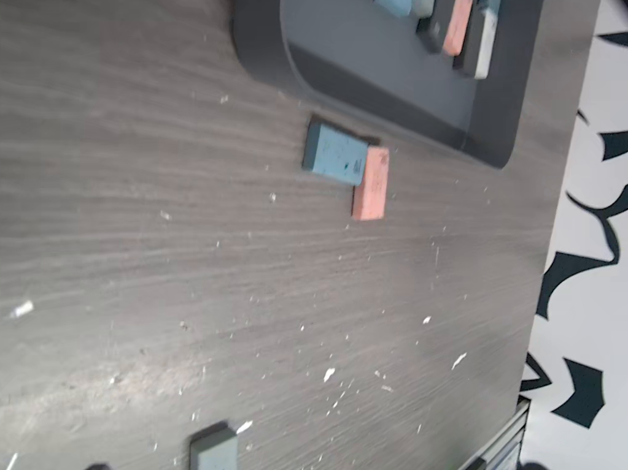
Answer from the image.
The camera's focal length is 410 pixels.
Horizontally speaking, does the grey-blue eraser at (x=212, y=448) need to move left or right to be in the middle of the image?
Right.
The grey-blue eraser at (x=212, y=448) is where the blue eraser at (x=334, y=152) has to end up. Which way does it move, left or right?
Left.
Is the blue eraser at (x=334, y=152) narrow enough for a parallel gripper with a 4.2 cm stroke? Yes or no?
Yes.
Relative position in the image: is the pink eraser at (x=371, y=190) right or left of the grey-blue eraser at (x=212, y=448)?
Right.
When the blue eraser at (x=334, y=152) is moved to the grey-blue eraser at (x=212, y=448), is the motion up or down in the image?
Down.
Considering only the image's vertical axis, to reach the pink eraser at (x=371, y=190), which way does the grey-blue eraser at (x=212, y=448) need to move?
Up.
